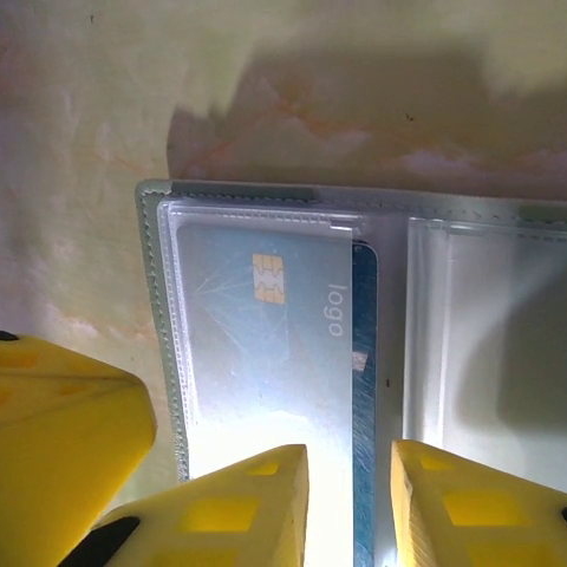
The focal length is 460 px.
For a straight-on approach to the card holder @ (528, 337), shift the end effector 3 centimeters to the right and 3 centimeters up.
